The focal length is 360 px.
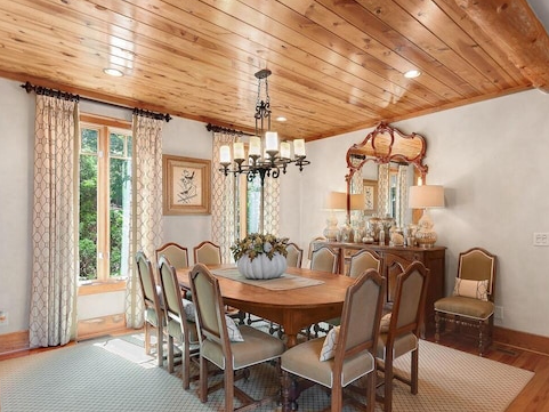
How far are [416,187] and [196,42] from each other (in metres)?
2.68

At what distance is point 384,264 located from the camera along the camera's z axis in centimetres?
401

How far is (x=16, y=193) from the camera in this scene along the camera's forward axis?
12.3 ft

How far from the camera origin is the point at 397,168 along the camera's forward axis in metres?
4.50

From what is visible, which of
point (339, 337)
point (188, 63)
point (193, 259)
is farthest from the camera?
point (193, 259)

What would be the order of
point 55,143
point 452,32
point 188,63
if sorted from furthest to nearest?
1. point 55,143
2. point 188,63
3. point 452,32

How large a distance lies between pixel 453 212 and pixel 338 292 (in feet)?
7.22

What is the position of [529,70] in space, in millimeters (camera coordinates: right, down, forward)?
(2015, -1074, 2681)

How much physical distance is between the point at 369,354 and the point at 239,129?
4.00 meters

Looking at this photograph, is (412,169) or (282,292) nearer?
(282,292)

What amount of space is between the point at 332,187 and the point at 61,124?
346 centimetres

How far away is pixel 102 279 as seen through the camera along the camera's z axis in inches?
176

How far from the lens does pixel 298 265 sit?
424cm

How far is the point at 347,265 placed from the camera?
4.67m

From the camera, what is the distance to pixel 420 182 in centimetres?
421

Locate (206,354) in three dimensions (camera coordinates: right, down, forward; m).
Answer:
(-0.46, 1.02, 2.47)

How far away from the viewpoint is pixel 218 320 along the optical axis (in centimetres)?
224

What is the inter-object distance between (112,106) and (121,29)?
1.83 meters

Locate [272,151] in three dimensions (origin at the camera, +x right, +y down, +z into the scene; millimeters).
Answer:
(-7, -433, 2878)

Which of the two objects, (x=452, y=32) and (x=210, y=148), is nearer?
(x=452, y=32)

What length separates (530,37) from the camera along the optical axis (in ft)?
7.39

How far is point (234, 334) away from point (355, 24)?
7.31 feet
